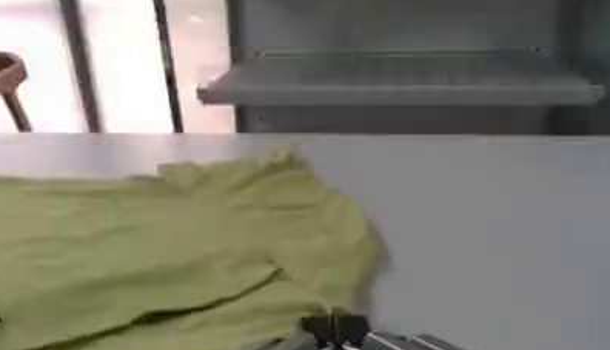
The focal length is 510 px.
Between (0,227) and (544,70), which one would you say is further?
(544,70)

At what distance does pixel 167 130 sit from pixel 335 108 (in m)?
0.758

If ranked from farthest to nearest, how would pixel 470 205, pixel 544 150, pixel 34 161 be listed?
pixel 34 161, pixel 544 150, pixel 470 205

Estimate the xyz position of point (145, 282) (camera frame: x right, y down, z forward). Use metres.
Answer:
(-0.106, 0.072, 0.338)

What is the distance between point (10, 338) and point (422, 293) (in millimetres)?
252

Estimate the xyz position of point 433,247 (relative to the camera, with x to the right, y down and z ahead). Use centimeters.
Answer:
(9.6, 5.4, 37.6)

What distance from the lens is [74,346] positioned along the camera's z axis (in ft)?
0.953

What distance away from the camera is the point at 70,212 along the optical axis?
18.45 inches

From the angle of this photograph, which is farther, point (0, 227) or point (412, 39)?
point (412, 39)

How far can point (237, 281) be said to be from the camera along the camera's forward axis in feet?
1.114

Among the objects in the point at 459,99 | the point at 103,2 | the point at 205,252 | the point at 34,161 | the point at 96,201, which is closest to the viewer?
the point at 205,252

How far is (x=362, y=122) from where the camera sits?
1540 millimetres

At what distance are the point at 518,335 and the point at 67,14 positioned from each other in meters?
1.997

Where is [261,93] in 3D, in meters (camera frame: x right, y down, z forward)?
(-0.101, -0.186, 1.204)

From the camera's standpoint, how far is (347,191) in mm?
480

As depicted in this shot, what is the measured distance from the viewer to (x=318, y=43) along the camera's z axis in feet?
4.974

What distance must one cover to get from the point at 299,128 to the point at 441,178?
110.2 centimetres

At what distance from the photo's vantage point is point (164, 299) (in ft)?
1.065

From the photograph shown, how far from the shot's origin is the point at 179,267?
0.352 metres

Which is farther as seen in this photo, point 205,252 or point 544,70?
point 544,70

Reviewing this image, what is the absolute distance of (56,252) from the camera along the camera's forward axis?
1.314ft

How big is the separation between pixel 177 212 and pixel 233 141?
207 mm

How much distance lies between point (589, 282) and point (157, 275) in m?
0.287
